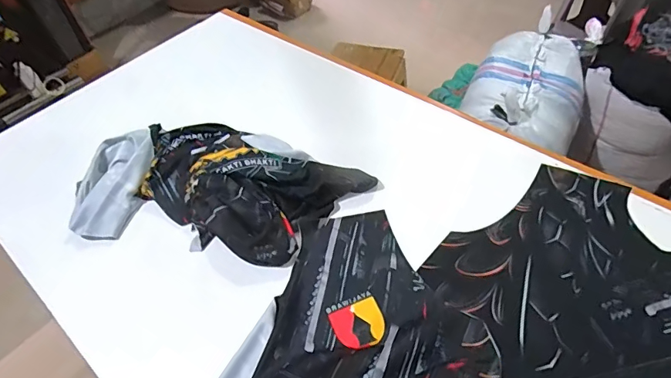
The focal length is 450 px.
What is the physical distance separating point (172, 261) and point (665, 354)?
0.743 meters

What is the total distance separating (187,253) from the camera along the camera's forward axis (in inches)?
30.27

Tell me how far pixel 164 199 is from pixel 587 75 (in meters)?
1.149

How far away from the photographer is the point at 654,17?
4.161 ft

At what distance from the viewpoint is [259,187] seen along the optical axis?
2.563ft

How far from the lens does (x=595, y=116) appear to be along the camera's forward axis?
1250 mm

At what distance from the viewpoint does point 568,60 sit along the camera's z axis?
1.286m

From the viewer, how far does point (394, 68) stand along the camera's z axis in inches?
61.48

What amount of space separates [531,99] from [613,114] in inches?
9.60

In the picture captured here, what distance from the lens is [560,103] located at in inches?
46.30

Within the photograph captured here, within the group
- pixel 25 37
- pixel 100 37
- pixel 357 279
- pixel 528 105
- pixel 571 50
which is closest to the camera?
pixel 357 279

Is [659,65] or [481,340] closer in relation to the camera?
[481,340]

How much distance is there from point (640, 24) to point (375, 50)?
79.2 centimetres

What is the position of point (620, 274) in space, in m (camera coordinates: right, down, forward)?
(0.428, 0.128, 0.672)

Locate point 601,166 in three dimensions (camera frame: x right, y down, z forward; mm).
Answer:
(773, -66, 1301)

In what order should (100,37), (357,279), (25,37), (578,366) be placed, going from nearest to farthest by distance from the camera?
(578,366) < (357,279) < (25,37) < (100,37)

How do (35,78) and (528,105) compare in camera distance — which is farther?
(35,78)

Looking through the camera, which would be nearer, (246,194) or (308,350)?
(308,350)

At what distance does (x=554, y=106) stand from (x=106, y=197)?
42.36 inches

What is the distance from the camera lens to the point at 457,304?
66.4 cm

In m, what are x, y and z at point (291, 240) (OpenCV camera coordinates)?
(-0.073, 0.085, 0.738)

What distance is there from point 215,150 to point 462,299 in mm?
503

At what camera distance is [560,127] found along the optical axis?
3.738ft
